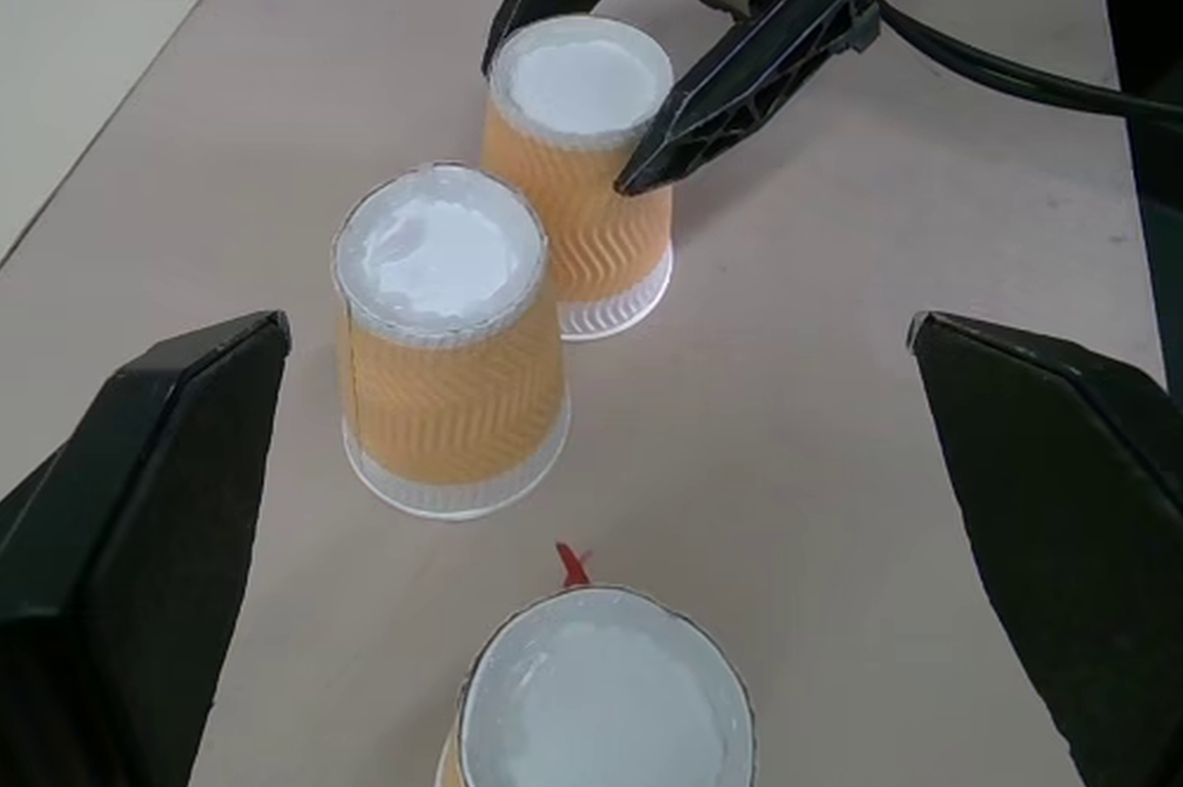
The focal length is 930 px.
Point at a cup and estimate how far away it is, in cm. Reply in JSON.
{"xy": [453, 375], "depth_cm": 22.1}
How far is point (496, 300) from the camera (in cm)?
21.5
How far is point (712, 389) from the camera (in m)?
0.294
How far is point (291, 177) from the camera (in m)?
0.350
